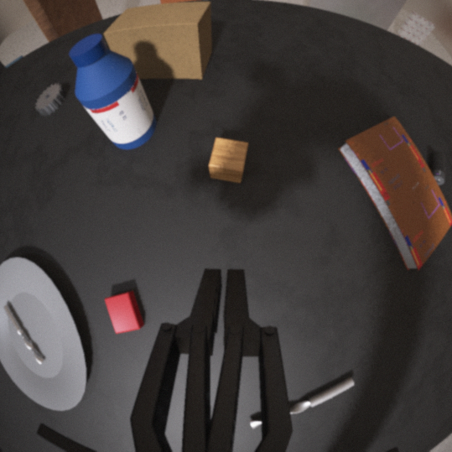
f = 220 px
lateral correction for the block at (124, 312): left
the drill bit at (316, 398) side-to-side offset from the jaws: 9.5 centimetres to the right
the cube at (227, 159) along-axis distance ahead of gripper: 9.4 centimetres
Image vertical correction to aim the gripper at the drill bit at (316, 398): down
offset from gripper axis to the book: 20.6 centimetres to the right, 3.6 centimetres up
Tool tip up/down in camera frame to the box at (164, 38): up
